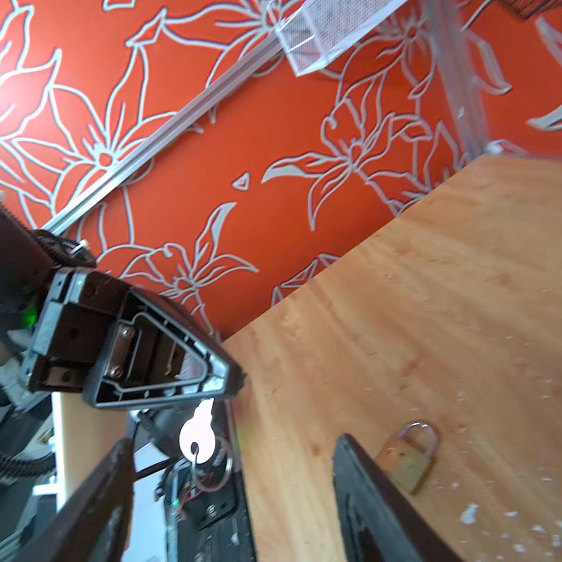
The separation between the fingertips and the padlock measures 349 millimeters.
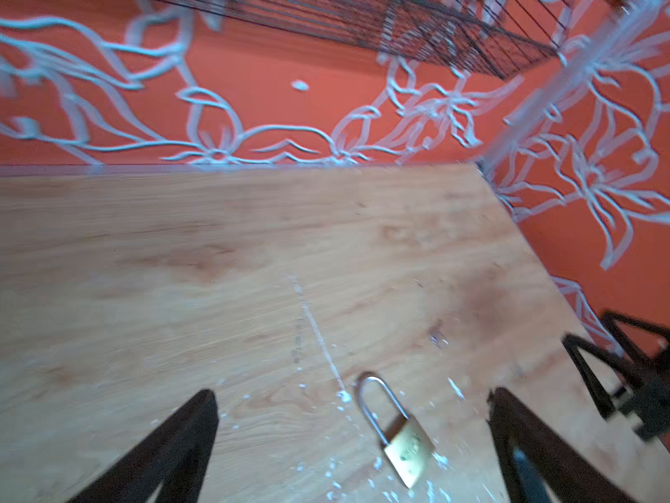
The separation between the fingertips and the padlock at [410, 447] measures 321 millimeters.
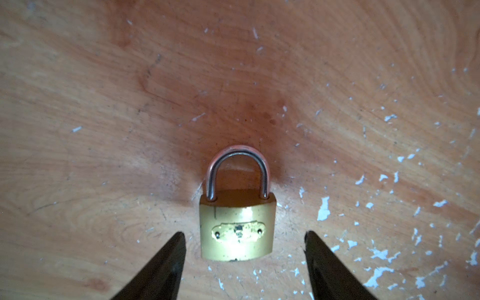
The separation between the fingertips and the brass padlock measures 14 millimeters.
